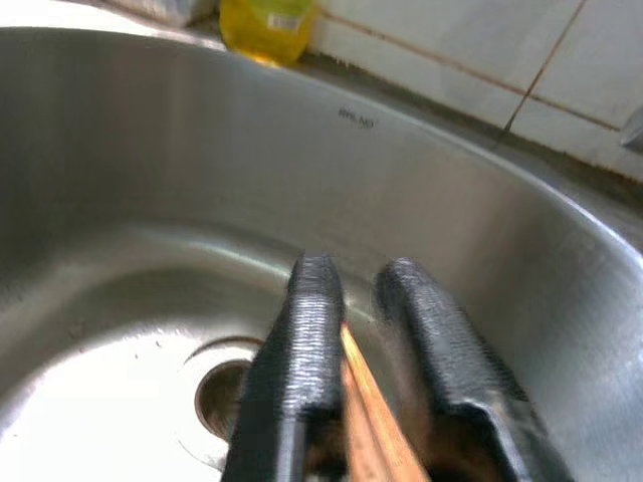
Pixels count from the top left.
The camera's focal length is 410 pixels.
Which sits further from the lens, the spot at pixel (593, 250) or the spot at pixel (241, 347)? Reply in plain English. The spot at pixel (241, 347) is the more distant one.
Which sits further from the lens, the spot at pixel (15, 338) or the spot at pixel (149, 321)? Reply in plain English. The spot at pixel (149, 321) is the more distant one.
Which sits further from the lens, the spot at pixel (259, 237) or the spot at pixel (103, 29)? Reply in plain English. The spot at pixel (259, 237) is the more distant one.
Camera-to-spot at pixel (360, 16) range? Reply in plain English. Approximately 33.2 cm.
